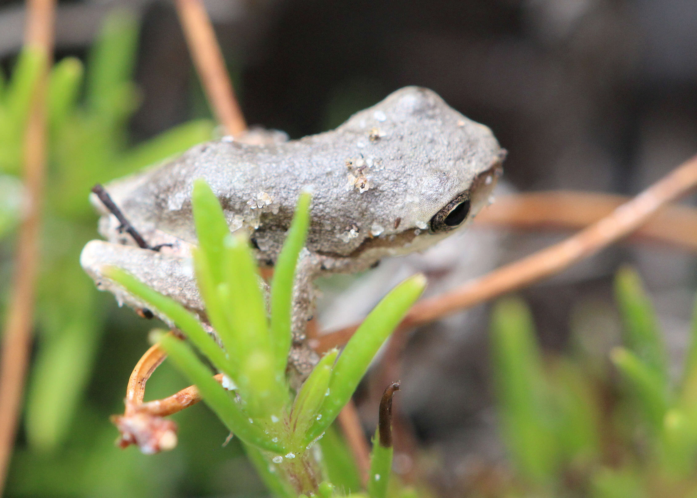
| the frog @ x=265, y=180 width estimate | 0.9 cm |
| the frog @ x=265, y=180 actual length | 1.8 cm |
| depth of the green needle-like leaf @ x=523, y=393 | 3.9 cm |
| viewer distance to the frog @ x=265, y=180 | 3.1 cm |
